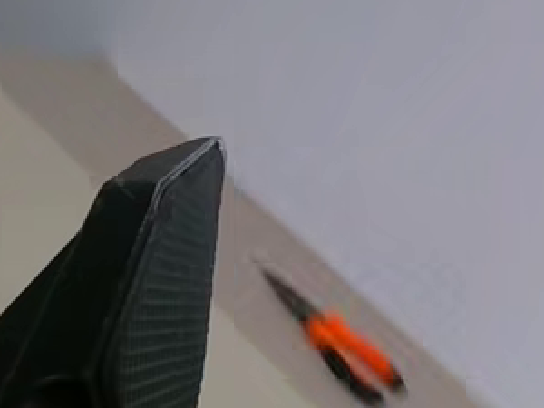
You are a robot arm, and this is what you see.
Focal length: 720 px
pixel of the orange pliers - <340, 345>
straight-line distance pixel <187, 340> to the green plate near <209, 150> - No green plate in this image
